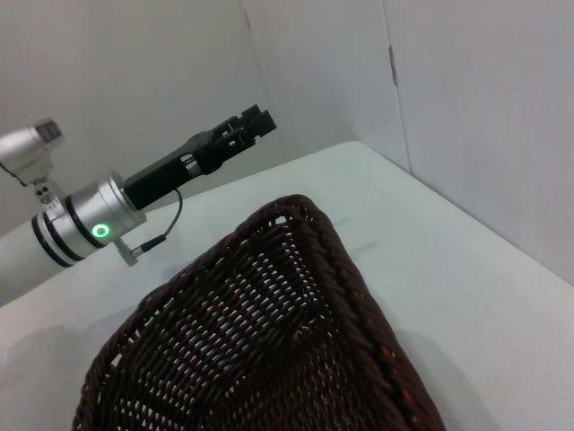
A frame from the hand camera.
(1) the spot at pixel (100, 332) or the spot at pixel (449, 352) nearer to camera
Solution: the spot at pixel (449, 352)
(2) Tell me the distance between the camera and the spot at pixel (246, 391).
Solution: 0.451 metres
(3) In this image, which is closer: the spot at pixel (380, 258) or the spot at pixel (501, 332)?
Solution: the spot at pixel (501, 332)
(4) how far away is the spot at pixel (498, 54) from the camera in this shot
Solution: 0.457 metres
(5) the depth at the spot at pixel (455, 275)?
Solution: 0.521 metres
(6) Distance, the spot at pixel (455, 275) to the spot at pixel (498, 54)?
Solution: 0.202 metres
(7) How distant is the spot at pixel (449, 352) from the spot at pixel (246, 391)?
Solution: 0.169 metres
